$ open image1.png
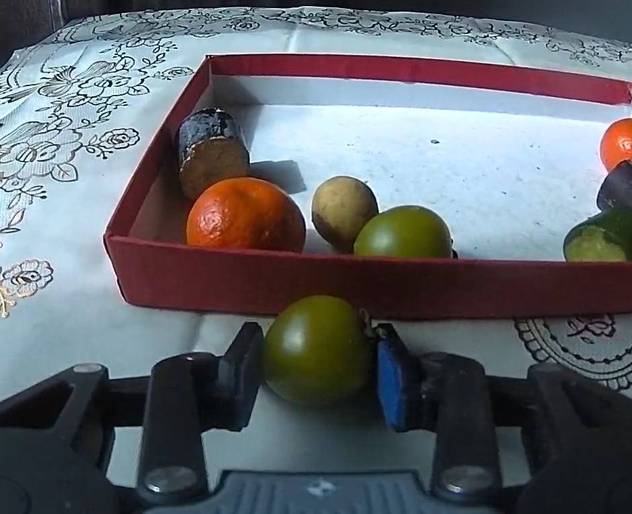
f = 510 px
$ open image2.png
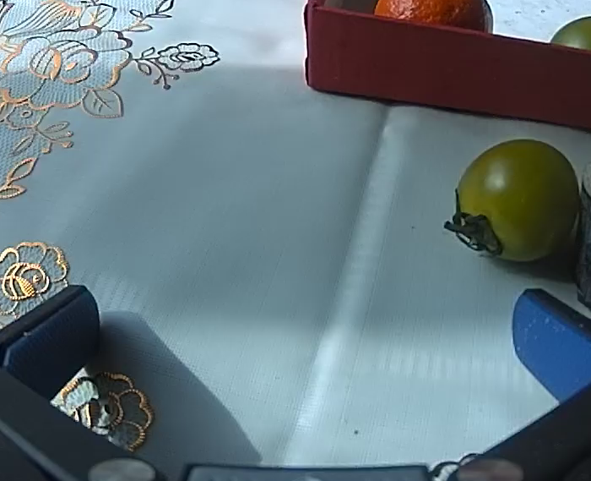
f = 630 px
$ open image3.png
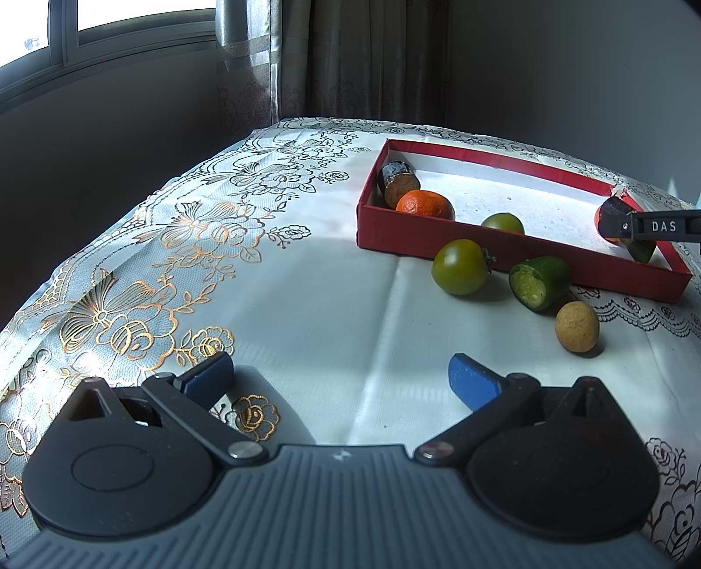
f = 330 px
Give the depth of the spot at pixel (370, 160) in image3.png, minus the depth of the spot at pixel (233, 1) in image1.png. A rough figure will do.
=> -39 centimetres
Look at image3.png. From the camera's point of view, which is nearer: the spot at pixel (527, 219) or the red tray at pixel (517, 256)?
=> The red tray at pixel (517, 256)
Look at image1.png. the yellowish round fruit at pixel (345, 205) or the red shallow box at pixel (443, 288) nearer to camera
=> The red shallow box
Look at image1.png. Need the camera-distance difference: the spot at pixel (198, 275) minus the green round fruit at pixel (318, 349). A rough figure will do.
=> 3 centimetres
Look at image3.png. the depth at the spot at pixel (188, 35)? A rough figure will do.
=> 52 centimetres
